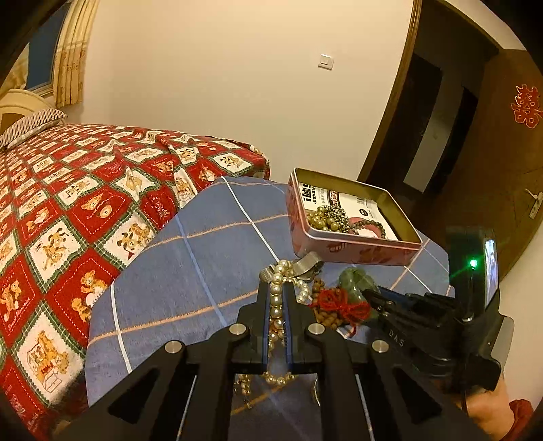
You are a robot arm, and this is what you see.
The depth of point (426,102) is 1.858 m.
Looking at point (419,244) and point (443,262), what sits nearer the lens is point (419,244).
The distance from point (443,262) to point (419,244) is 0.136 m.
Given point (394,172) and point (408,110), the farther one from the lens is point (394,172).
The distance from the camera to point (353,106) is 1.054 m.
